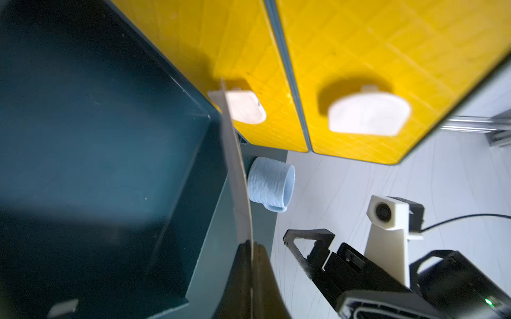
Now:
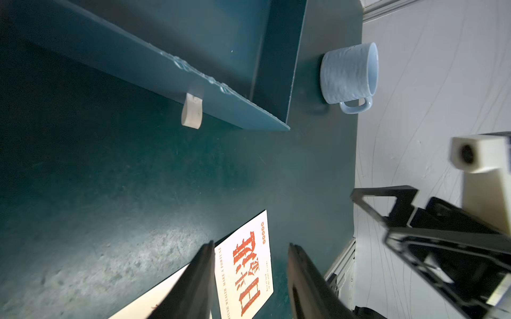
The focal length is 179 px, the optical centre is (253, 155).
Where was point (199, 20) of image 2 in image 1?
[103, 179]
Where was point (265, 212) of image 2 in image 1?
out of view
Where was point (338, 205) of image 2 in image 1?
hidden
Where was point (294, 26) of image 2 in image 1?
[214, 183]
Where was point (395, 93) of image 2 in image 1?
[310, 183]
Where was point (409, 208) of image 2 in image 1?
moved
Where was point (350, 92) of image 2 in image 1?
[271, 199]
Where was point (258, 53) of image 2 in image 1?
[179, 185]
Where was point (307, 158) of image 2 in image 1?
[223, 260]
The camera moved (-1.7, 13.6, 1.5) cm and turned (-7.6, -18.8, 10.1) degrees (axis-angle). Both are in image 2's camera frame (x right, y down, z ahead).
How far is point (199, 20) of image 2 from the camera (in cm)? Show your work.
Match in image 1: (103, 179)
Lens distortion: small, but non-square pixels can throw off triangulation
Depth by eye ≈ 17.3 cm
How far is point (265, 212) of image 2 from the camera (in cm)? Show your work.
Match in image 1: out of view, so can't triangulate
Depth by eye ≈ 26.8 cm
